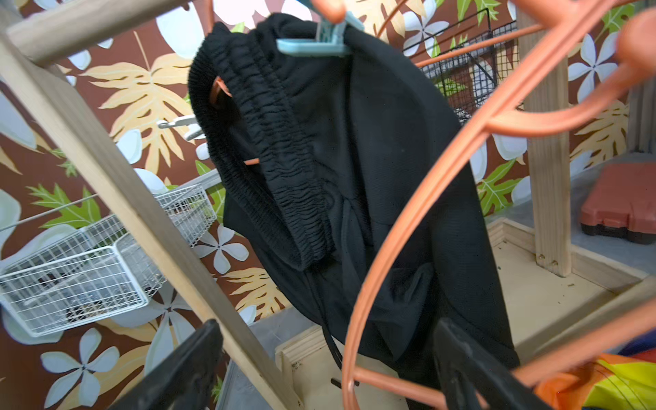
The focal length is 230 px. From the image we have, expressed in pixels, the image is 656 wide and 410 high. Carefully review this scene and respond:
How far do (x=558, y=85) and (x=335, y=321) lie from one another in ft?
1.364

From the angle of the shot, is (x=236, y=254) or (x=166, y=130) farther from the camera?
(x=236, y=254)

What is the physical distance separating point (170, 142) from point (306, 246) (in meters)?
0.460

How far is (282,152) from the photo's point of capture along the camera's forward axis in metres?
0.186

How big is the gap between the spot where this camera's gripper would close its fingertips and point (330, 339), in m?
0.278

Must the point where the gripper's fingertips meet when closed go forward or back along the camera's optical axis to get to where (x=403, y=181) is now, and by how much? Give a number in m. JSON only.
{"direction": "forward", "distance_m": 0.056}

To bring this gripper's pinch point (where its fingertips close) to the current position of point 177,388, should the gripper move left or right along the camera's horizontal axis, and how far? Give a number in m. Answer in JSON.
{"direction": "left", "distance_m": 0.046}

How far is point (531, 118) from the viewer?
0.078 m

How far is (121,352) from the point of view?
1.290 feet

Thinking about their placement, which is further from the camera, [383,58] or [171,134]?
[171,134]

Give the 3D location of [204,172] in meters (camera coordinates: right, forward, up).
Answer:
(-0.286, 0.539, 0.066)

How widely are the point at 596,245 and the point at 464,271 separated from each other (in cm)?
50.7

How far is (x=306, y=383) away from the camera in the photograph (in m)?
0.437

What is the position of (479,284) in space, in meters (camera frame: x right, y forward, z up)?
(0.097, 0.146, -0.048)

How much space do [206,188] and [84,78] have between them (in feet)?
0.978

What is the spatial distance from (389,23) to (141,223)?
1.773 ft

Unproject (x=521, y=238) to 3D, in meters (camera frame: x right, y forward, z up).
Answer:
(0.403, 0.474, -0.069)

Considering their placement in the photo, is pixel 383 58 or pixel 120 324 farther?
pixel 120 324

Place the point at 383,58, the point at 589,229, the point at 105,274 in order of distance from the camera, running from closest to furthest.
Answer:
1. the point at 383,58
2. the point at 105,274
3. the point at 589,229

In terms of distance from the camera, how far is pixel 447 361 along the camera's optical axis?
8.7 centimetres

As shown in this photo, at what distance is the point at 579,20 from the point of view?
0.066 metres

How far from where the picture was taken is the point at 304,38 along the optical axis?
0.491ft

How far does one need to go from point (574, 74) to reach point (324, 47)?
29.85 inches

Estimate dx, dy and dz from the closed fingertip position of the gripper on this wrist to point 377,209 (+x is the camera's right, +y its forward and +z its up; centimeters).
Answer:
(3.7, 7.2, 4.6)

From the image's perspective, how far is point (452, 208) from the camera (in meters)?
0.139

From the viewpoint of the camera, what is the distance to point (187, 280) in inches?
9.95

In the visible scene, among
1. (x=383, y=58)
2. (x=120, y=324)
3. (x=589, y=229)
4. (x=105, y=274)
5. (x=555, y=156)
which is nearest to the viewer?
(x=383, y=58)
